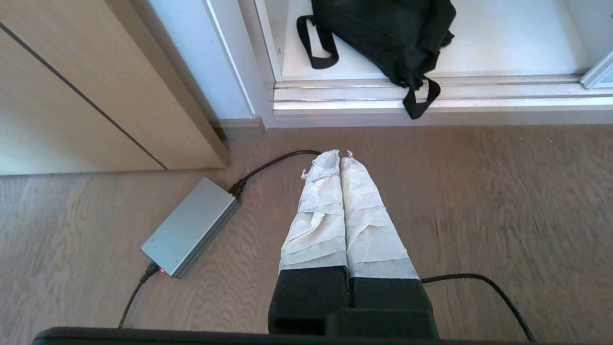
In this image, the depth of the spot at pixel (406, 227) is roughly 29 inches.
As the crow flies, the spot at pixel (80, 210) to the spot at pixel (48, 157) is 6 inches.
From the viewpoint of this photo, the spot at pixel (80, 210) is 33 inches away.
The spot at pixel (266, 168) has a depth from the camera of 32 inches.
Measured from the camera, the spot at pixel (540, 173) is 30 inches away.
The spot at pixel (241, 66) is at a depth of 25 inches.
